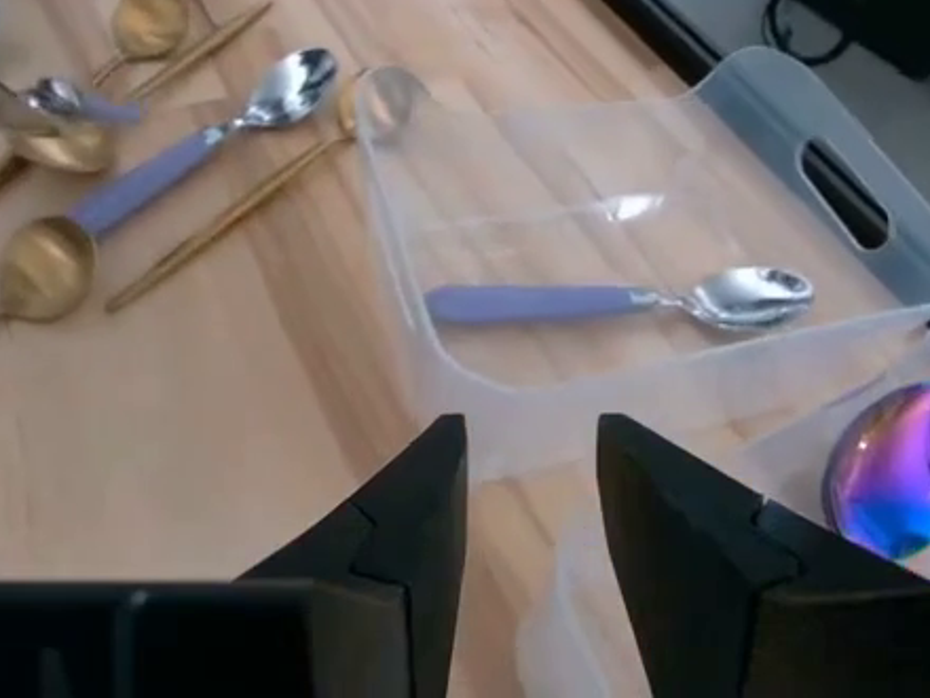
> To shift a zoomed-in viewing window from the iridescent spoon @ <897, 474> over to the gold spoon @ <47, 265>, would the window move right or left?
left
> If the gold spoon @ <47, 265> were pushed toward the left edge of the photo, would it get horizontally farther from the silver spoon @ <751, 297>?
yes
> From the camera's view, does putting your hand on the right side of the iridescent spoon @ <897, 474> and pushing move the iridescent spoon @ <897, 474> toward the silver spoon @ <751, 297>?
yes
